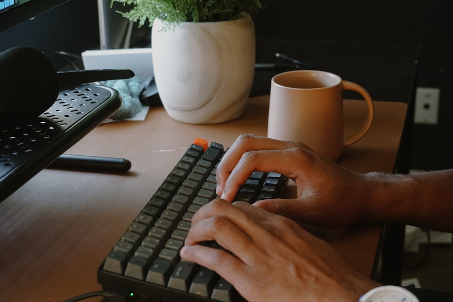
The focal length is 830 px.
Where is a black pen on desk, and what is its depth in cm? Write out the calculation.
Pixel: (91, 164)
Endpoints: (49, 165), (131, 165)
Size in the image = 131 − 49 = 82 px
Actual size ≈ 9.5 cm
Depth = focal length × actual size / size in the image = 830 × 9.5 / 82 = 96.2 cm
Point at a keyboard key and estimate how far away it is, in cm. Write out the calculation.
Pixel: (182, 276)
Endpoints: (174, 288), (191, 262)
Size in the image = √((191 − 174)² + (288 − 262)²) = 31 px
Actual size ≈ 2.8 cm
Depth = focal length × actual size / size in the image = 830 × 2.8 / 31 = 75.0 cm
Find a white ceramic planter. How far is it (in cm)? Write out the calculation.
Pixel: (204, 69)
Endpoints: (178, 119), (247, 14)
Size in the image = √((247 − 178)² + (119 − 14)²) = 126 px
Actual size ≈ 15.8 cm
Depth = focal length × actual size / size in the image = 830 × 15.8 / 126 = 104.1 cm
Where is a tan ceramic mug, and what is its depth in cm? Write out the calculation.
Pixel: (313, 111)
Endpoints: (271, 93), (366, 131)
Size in the image = √((366 − 271)² + (131 − 93)²) = 102 px
Actual size ≈ 11.7 cm
Depth = focal length × actual size / size in the image = 830 × 11.7 / 102 = 95.2 cm
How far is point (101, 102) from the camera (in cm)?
91.6
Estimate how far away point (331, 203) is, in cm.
83.3
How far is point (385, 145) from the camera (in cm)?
101.8
